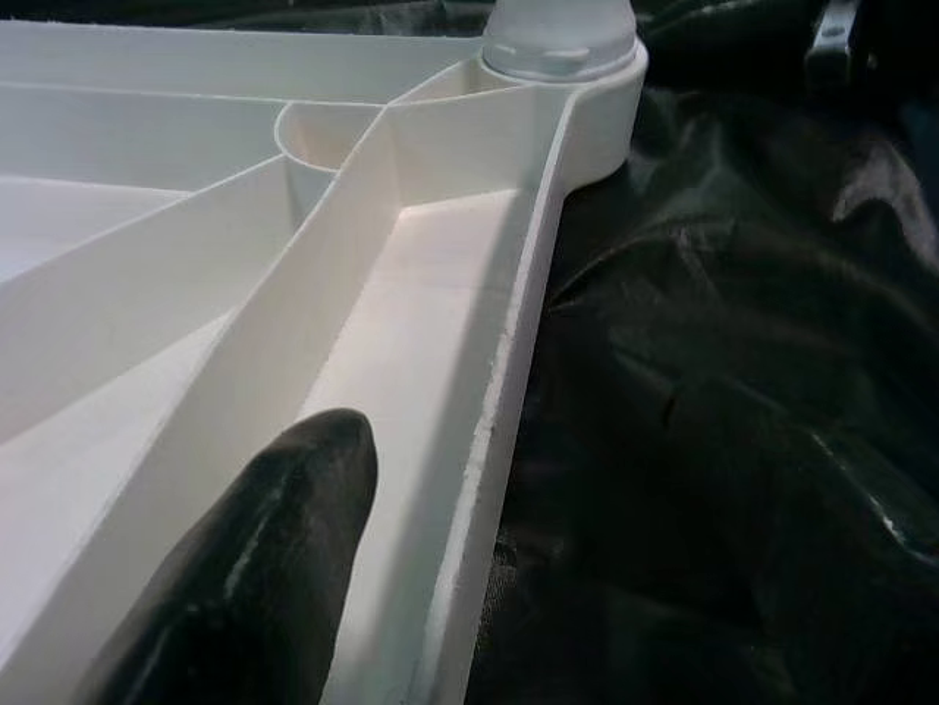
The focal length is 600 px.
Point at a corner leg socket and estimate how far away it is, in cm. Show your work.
Location: (565, 66)
Edges: (483, 41), (640, 41)
Span in the image = 640 − 483 = 157 px
Physical span ≈ 6.2 cm
Depth = focal length × physical span / span in the image = 600 × 6.2 / 157 = 23.7 cm
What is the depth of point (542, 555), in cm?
12.8
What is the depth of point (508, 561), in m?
0.128
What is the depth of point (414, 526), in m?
0.138
